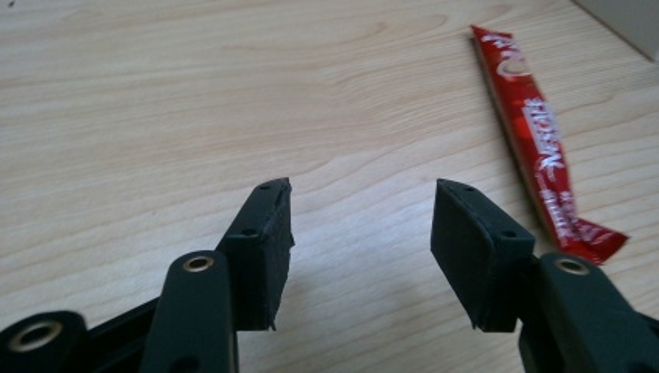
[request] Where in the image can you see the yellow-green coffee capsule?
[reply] There isn't a yellow-green coffee capsule in this view.
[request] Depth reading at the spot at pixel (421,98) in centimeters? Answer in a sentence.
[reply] The depth is 17 cm.
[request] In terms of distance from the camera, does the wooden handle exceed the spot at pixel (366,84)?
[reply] This image doesn't seem to have a wooden handle in it.
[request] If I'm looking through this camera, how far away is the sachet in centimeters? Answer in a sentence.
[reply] It's 14 cm away.
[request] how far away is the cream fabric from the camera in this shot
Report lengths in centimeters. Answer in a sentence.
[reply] This photo doesn't show any cream fabric.
